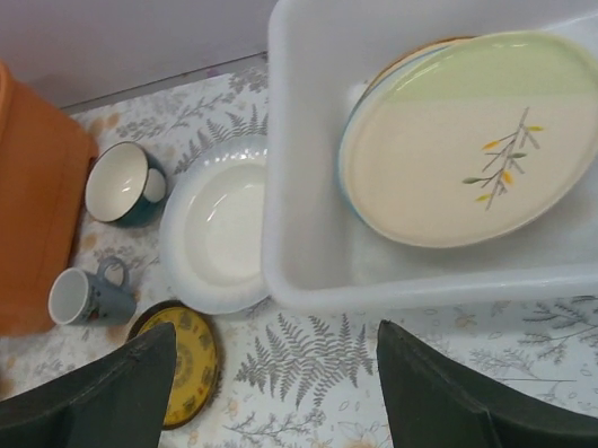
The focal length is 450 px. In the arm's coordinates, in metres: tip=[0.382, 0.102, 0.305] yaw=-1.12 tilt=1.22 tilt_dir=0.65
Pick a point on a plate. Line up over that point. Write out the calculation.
Plate: pixel (468, 143)
Spot straight below the gripper: (435, 381)
Error right in the picture ≈ 0.055 m
Error up in the picture ≈ 0.190 m
Picture right, in the arm's axes = (cos(yaw), sin(yaw)) = (cos(-1.12), sin(-1.12)) = (0.436, -0.900)
Picture up, in the arm's axes = (-sin(yaw), cos(yaw)) = (0.900, 0.436)
Move = error right × picture right + error up × picture up = 0.055 × (0.436, -0.900) + 0.190 × (0.900, 0.436) = (0.195, 0.033) m
New position = tip + move = (0.382, 0.102) + (0.195, 0.033) = (0.577, 0.135) m
Length of the move = √(0.195² + 0.033²) = 0.198 m
Already lined up (within 0.02 m)? 0.198 ≥ 0.02, so no
